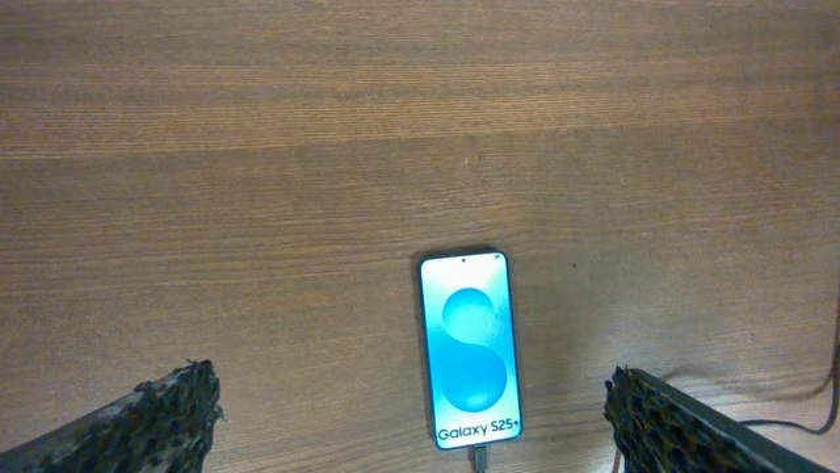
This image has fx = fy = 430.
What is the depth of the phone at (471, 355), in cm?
35.6
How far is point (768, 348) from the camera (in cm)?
41.2
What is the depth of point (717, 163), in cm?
40.8
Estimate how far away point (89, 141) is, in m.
0.317
